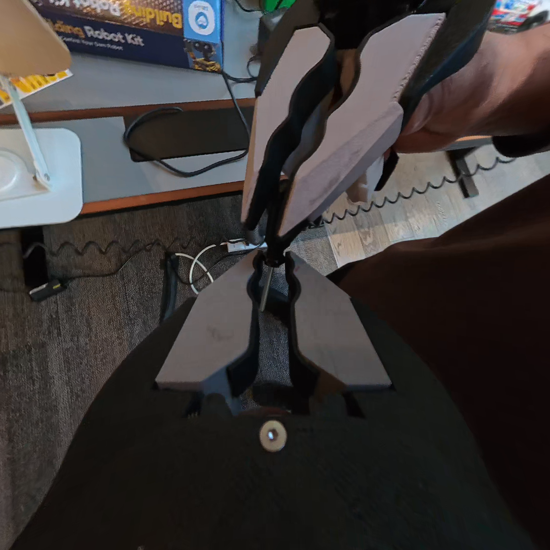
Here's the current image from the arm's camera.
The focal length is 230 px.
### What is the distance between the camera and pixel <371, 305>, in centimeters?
About 24.9 centimeters

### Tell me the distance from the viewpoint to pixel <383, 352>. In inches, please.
About 2.8 inches

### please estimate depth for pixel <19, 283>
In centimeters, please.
About 91.2 centimeters

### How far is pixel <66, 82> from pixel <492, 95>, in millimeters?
About 615 millimeters

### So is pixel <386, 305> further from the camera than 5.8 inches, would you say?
Yes

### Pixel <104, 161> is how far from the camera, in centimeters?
About 39.3 centimeters

